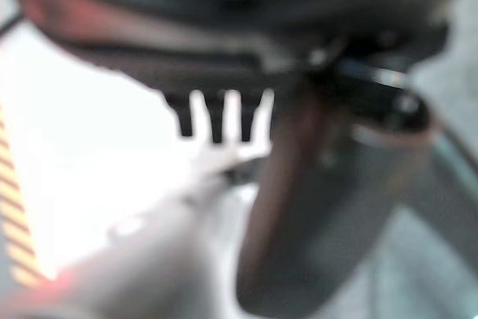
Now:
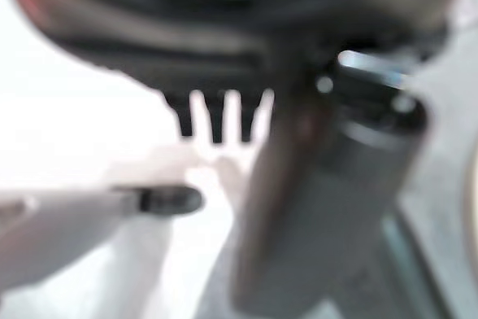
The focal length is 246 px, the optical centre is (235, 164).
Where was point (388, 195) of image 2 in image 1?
on the gripper
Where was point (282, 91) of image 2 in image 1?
on the gripper
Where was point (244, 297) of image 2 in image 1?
on the gripper
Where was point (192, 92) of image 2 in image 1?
on the gripper
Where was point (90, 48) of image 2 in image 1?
on the gripper
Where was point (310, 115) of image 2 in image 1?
on the gripper
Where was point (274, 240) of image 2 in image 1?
on the gripper
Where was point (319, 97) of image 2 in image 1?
on the gripper
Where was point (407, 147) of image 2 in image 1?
on the gripper
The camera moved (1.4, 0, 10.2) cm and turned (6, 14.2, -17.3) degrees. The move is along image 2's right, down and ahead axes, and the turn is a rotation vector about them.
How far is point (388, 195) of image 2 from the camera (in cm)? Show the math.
Same point in image 1: it moves with the camera, so can't triangulate
Depth ≈ 5.1 cm
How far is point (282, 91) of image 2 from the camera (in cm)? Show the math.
Same point in image 1: it moves with the camera, so can't triangulate
Depth ≈ 6.1 cm
